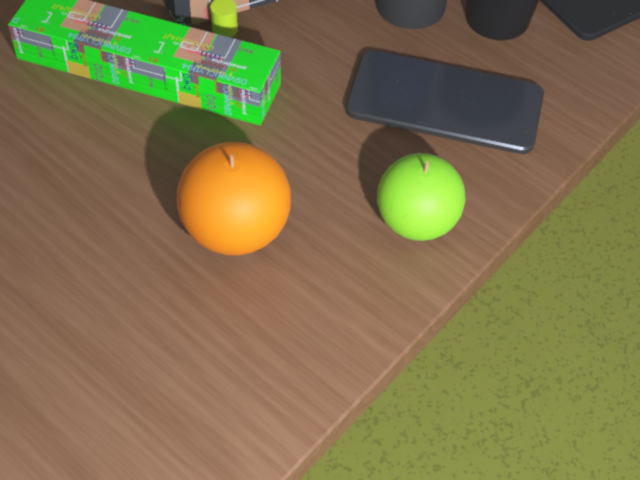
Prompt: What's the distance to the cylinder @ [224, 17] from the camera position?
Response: 86.4 centimetres

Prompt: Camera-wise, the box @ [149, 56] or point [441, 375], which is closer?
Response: the box @ [149, 56]

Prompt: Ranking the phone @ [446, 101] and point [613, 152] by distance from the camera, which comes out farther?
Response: point [613, 152]

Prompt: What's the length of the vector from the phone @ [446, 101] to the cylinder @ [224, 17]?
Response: 19.2 centimetres

